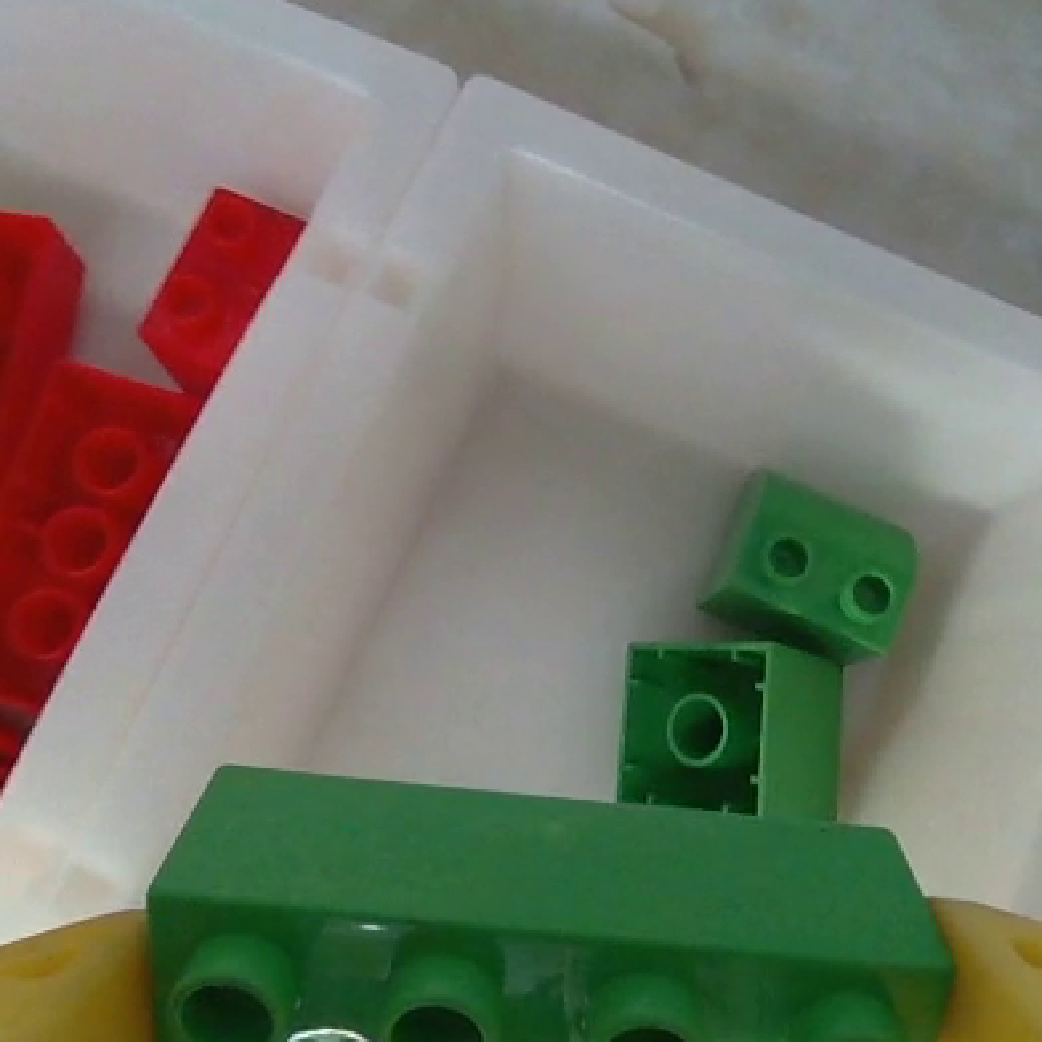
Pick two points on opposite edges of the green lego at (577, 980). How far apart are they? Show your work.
Physical size ≈ 6.4 cm
Edges: (155, 980), (950, 980)
Size in the image = 950 − 155 = 795 px
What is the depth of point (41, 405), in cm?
19.5
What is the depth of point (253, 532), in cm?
13.8
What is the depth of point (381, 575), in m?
0.196
